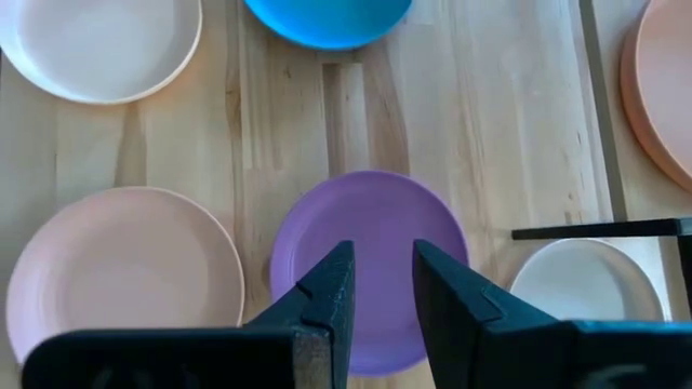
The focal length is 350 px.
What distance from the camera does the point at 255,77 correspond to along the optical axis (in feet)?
1.22

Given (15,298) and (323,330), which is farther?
(15,298)

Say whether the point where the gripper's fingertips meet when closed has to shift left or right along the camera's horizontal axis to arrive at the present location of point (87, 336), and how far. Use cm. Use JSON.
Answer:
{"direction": "left", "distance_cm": 3.7}

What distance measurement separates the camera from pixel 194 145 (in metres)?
0.36

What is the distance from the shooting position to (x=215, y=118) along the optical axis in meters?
0.36

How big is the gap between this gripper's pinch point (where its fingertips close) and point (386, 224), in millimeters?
259

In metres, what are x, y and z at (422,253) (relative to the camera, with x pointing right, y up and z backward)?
(0.019, -0.016, -0.095)

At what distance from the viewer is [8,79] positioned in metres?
0.34

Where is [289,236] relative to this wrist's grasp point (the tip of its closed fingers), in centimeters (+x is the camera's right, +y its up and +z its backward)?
(-7.1, -2.1, -23.1)

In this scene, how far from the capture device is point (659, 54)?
422 mm

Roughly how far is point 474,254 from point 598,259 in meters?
0.15

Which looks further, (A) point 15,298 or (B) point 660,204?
(B) point 660,204

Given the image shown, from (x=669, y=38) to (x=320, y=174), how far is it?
45.8 centimetres

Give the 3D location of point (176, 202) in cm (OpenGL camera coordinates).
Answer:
(-16.5, -0.7, -32.8)

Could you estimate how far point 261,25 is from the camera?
1.248ft

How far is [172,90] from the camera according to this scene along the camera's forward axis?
0.36 metres

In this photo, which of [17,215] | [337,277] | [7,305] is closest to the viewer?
[337,277]

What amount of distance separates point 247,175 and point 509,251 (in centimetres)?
29.5

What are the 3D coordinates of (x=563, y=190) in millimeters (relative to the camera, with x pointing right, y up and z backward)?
(246, 5, -403)

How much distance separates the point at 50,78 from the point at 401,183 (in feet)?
1.20

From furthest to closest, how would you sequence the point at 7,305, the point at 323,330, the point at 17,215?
the point at 17,215, the point at 7,305, the point at 323,330

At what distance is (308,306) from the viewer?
65 millimetres

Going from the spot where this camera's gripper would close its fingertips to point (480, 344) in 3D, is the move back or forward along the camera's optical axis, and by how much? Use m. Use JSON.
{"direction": "back", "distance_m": 0.047}

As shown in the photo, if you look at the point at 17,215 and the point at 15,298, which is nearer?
the point at 15,298

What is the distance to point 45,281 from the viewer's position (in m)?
0.31

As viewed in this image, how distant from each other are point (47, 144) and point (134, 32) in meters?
0.14

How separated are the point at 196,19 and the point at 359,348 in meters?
0.38
